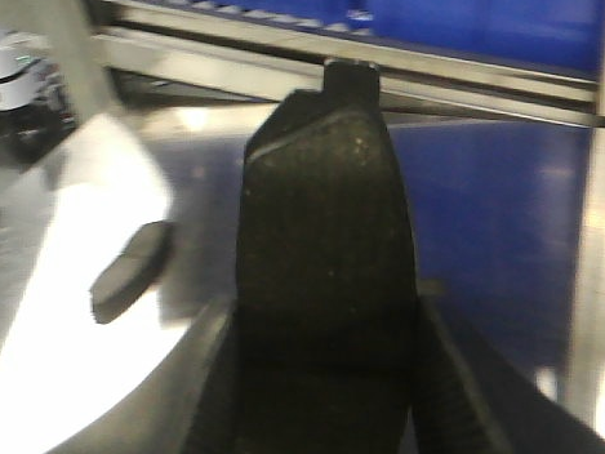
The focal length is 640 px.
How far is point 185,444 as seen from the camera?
0.071 m

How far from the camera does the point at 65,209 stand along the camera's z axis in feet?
1.969

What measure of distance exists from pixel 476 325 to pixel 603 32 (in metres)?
0.389

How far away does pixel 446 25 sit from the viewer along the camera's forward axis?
694mm

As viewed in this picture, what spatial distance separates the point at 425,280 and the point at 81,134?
425mm

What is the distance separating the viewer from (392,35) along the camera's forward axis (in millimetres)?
723

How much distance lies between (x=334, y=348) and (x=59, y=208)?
1.784 feet

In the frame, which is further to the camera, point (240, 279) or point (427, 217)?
point (427, 217)

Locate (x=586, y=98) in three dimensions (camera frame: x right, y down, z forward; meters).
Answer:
(0.293, -0.132, 0.643)

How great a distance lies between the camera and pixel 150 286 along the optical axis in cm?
50.8

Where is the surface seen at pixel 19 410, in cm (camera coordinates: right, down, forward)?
(-18.3, 11.9, 43.4)

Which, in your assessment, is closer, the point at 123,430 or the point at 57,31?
the point at 123,430

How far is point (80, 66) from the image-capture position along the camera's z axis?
76.4 cm

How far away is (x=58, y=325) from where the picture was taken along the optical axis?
19.23 inches

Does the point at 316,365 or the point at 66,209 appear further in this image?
the point at 66,209

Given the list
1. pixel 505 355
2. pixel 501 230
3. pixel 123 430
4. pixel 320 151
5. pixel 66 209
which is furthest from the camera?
pixel 66 209

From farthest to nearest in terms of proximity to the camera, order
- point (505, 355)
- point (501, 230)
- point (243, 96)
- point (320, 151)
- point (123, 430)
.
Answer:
point (243, 96), point (501, 230), point (505, 355), point (320, 151), point (123, 430)

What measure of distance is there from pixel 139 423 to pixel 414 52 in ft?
2.145

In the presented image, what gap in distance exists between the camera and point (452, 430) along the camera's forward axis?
0.281ft

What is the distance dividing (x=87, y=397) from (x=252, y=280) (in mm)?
367

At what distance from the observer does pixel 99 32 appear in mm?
751

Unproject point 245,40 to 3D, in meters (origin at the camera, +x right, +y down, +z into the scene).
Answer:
(-0.067, -0.218, 0.736)

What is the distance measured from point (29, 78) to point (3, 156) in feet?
1.161
